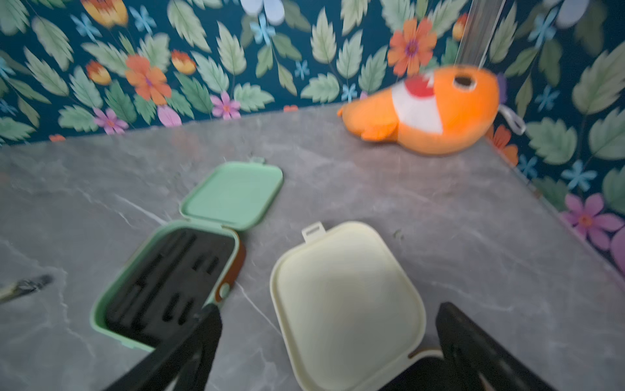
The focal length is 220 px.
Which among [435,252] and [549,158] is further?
[549,158]

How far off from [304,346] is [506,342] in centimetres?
15.4

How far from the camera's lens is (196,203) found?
296 millimetres

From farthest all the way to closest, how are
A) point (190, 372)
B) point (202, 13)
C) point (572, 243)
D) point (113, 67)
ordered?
point (113, 67), point (202, 13), point (572, 243), point (190, 372)

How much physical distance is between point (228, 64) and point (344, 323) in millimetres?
406

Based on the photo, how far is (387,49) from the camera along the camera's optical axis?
1.217 feet

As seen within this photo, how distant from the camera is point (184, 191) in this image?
12.34 inches

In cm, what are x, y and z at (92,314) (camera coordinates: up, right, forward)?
(-10.0, -19.9, 19.3)

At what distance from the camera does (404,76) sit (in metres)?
0.401

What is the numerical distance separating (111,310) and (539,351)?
0.355m

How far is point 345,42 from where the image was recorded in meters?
0.363

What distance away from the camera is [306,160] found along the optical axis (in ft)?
1.088

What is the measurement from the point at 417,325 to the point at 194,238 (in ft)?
0.747

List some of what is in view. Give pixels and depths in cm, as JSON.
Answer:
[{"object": "mint green case", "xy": [202, 258], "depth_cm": 22.4}, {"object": "cream case", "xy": [344, 297], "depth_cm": 17.4}, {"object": "orange plush fish", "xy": [432, 112], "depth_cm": 24.2}]

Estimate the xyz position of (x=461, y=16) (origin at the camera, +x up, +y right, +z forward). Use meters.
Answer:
(0.263, 0.231, 0.350)

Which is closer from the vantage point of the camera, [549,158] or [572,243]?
[572,243]

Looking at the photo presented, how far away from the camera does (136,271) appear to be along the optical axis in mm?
223

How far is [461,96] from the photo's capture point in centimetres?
22.9
